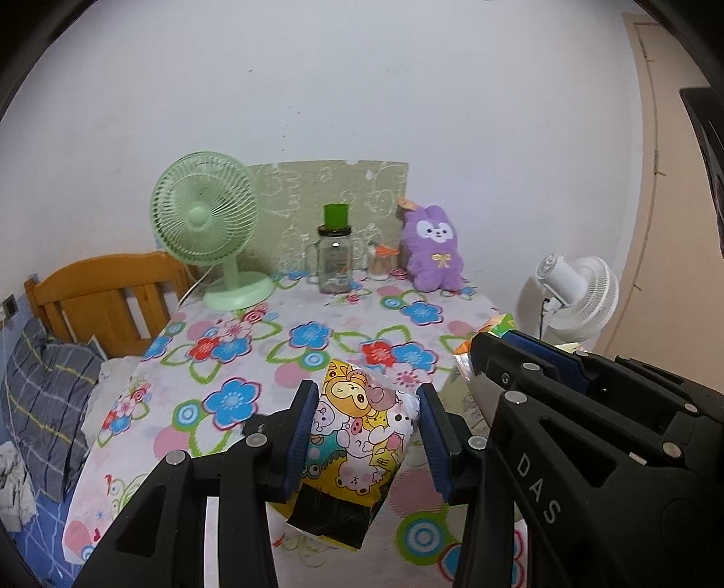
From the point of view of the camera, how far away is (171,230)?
0.395m

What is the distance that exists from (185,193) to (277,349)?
0.315m

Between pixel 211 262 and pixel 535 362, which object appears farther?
pixel 211 262

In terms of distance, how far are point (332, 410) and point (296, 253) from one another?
63.8 centimetres

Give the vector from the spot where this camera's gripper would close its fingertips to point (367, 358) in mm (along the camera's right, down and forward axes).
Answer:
(3, 29, 290)

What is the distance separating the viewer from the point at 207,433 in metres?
0.283

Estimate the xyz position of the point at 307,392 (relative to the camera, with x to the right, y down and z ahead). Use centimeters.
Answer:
(-2.3, 3.0, 10.4)

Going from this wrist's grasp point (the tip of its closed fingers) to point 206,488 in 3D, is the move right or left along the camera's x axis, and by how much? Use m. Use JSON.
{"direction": "left", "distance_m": 0.047}

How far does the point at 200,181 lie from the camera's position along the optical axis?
1.195 ft

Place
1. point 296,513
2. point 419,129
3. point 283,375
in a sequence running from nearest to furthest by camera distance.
point 296,513, point 283,375, point 419,129

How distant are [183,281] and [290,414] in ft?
2.339

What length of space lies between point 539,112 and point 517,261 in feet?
1.635

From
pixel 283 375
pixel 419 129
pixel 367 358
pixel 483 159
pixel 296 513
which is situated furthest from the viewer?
pixel 483 159

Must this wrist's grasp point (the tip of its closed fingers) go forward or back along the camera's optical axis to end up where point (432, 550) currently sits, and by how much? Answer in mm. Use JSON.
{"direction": "forward", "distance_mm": 50}

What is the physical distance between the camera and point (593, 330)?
592 mm

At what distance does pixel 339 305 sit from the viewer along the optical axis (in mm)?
557

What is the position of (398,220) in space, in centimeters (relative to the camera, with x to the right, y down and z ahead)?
(8.6, -24.7, 68.5)

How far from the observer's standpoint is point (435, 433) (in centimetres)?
8.4

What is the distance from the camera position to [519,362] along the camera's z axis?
0.338 ft

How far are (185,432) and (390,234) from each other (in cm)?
62.9

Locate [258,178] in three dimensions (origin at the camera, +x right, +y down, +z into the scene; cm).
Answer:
(-25.6, -33.2, 57.7)

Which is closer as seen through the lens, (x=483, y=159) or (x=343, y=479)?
(x=343, y=479)

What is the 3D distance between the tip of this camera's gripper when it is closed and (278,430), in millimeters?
56

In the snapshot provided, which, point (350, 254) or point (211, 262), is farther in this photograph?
point (350, 254)

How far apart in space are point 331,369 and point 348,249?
0.473 metres

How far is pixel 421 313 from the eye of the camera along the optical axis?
1.768ft

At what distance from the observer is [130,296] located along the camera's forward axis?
0.635 m
